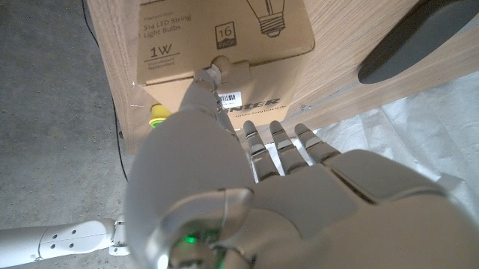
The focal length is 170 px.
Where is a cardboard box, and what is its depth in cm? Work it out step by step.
Position in the image: (255, 32)
Opposite edges: (138, 64), (307, 64)
Size in pixels = 307 - 138 = 169 px
Actual size ≈ 13.7 cm
Depth = focal length * actual size / size in pixels = 170 * 13.7 / 169 = 13.8 cm
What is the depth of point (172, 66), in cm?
12.9
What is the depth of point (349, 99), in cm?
45.9
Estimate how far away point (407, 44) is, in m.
0.223
